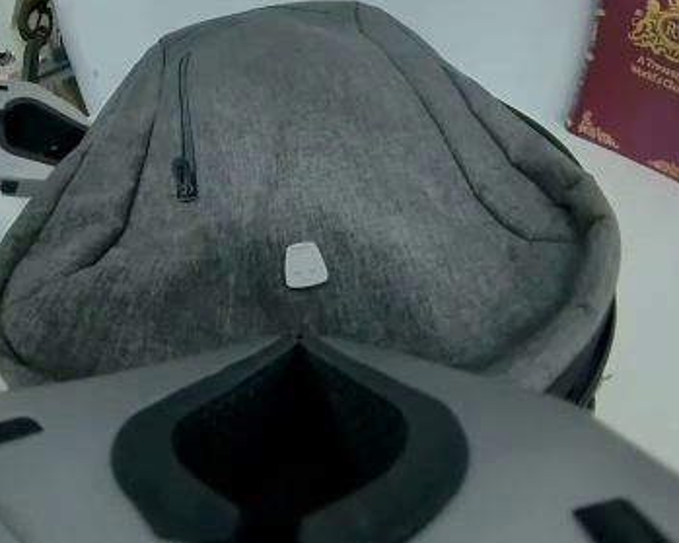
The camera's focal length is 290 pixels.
the bag at pixel (296, 191) / the point at (467, 104) distance (inches):
5.8
depth reading for the bag at pixel (296, 191) (inches):
5.9
proximity winner the point at (228, 261) vs the point at (357, 63):
point at (228, 261)
depth reading for the closed front-pocket zipper at pixel (185, 123) (inches):
6.8
viewer distance to the point at (321, 215) (inches):
5.7
viewer distance to the point at (438, 100) (inches):
7.1
